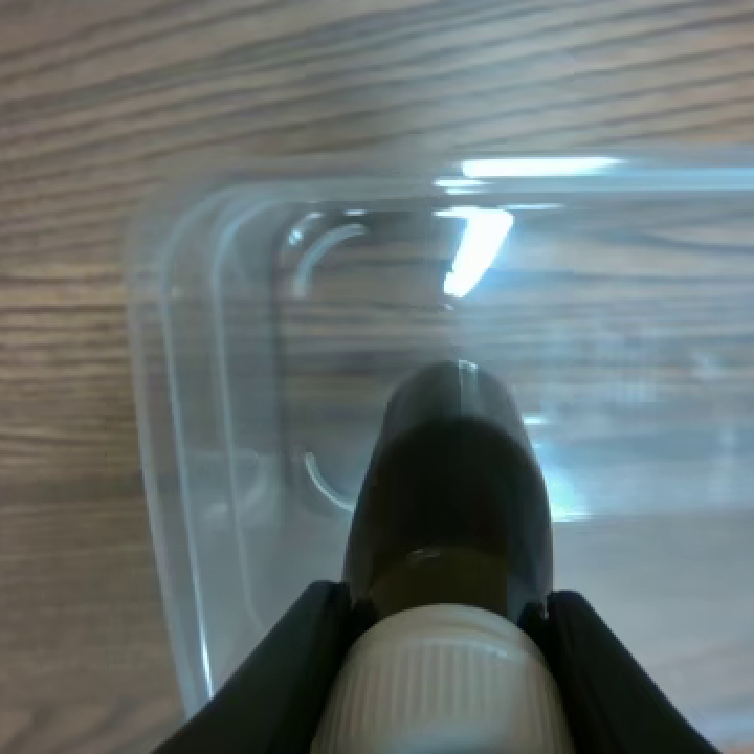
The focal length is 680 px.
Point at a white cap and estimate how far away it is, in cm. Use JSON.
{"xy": [442, 688], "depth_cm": 7.0}
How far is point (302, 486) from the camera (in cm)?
23.9
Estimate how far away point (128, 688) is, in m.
0.25
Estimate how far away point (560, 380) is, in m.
0.24
